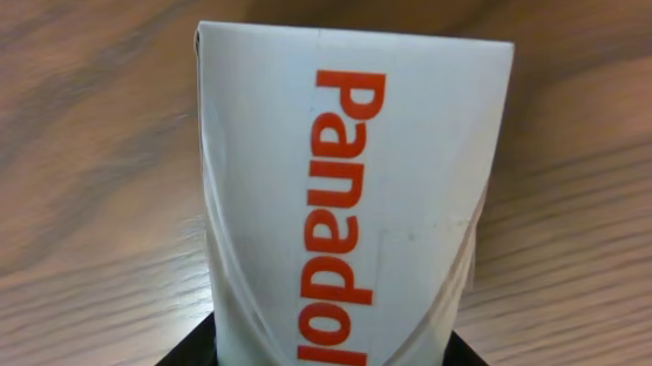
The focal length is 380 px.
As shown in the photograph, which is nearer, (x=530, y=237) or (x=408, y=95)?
(x=408, y=95)

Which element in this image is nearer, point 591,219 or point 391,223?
point 391,223

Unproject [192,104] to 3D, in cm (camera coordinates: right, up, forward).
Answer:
(-3.1, 1.8, 8.8)

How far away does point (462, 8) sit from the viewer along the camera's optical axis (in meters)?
0.080

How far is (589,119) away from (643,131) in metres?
0.013

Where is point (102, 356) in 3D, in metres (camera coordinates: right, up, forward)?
(-0.064, -0.050, 0.107)

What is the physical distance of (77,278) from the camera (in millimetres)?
101

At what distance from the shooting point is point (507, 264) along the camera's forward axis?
94 millimetres

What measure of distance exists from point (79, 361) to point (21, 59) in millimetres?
83

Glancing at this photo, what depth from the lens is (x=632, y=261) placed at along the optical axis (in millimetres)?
93

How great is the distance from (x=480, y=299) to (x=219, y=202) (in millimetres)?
71

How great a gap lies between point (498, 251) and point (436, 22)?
5.6 cm

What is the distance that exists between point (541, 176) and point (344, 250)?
55 mm

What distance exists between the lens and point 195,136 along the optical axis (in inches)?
3.52

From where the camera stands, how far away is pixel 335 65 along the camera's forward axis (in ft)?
0.192

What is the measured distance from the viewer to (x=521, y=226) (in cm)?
9.2

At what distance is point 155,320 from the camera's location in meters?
0.103

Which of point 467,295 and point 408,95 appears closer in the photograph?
point 408,95

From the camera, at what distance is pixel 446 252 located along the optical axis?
0.208ft

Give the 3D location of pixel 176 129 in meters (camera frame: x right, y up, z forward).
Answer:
(-0.035, 0.013, 0.089)

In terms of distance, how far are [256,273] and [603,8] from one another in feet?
0.287
